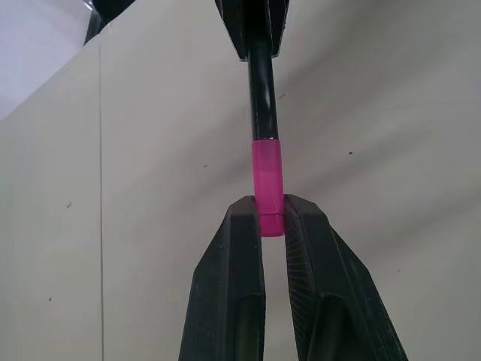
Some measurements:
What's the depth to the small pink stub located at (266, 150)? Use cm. Its depth is about 10.2 cm.
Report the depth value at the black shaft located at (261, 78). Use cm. 10.9 cm, roughly.
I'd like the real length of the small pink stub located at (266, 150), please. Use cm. Best guess, 3.2 cm.
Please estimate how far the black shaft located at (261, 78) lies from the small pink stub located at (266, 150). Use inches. Around 1.1 in, point to point.
